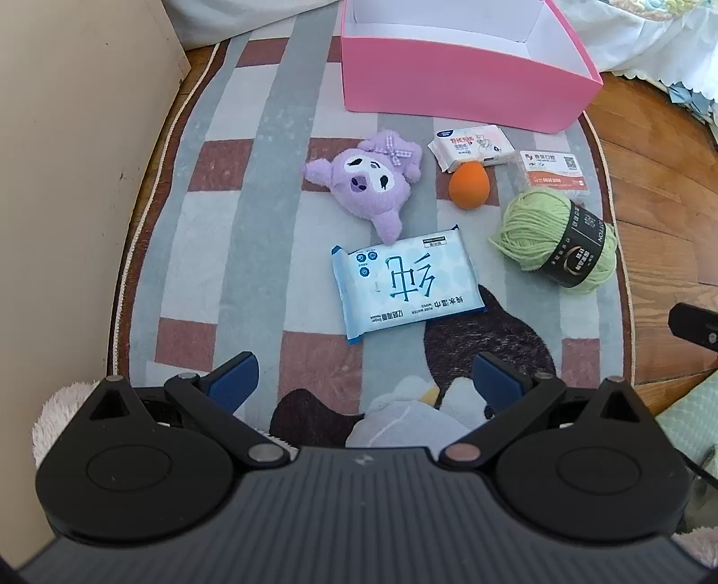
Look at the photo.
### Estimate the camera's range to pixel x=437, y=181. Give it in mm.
331 mm.

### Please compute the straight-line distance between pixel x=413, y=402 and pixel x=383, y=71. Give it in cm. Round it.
31 cm.

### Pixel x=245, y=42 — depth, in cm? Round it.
39 cm.

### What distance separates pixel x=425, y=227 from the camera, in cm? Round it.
32 cm.

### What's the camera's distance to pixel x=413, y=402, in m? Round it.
0.26 m.

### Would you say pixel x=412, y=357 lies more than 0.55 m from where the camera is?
No.

